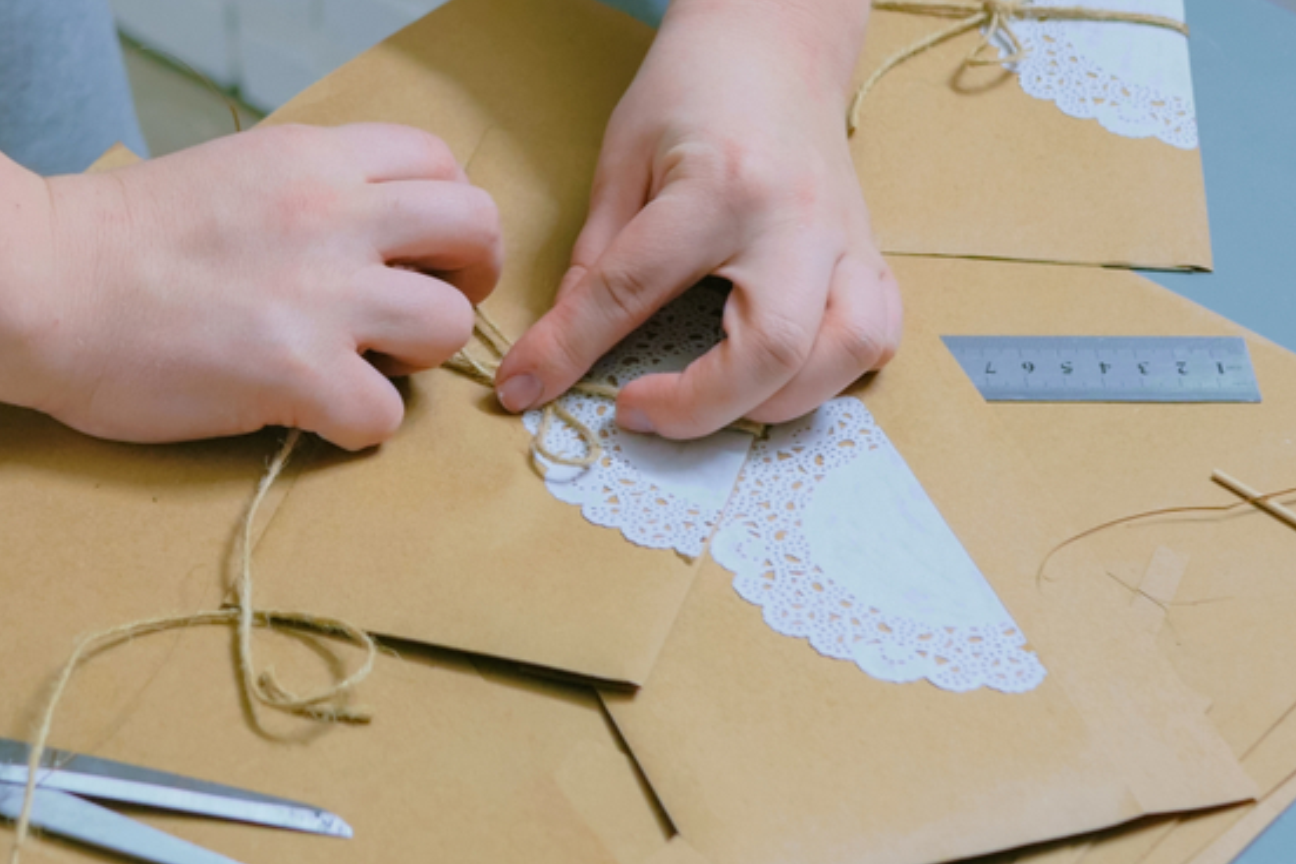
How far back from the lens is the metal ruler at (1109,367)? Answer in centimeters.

61.3 cm.

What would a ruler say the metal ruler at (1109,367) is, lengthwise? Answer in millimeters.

78 mm.

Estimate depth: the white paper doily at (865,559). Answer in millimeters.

561 mm.

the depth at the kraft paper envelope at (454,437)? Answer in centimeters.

59.1 cm.

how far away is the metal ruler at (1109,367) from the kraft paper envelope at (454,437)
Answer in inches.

6.9 in.

